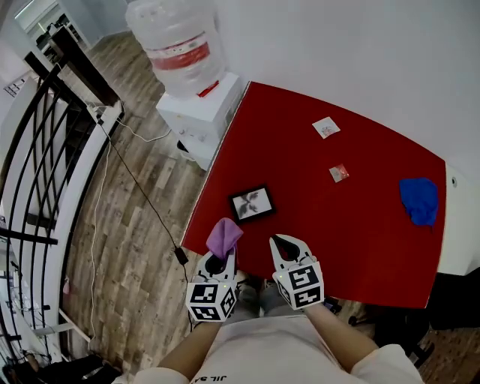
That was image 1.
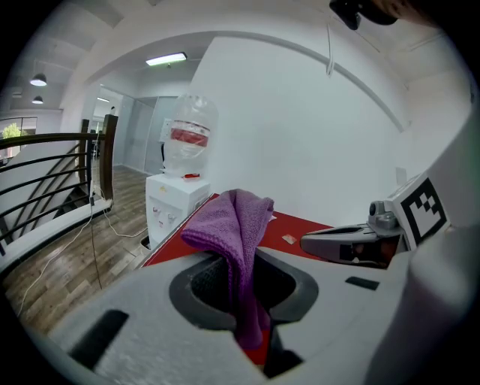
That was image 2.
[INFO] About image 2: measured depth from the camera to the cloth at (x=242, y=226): 10.2 cm
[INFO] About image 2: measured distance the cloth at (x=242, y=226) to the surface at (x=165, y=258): 29.5 cm
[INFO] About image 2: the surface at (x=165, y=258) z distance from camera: 25.0 cm
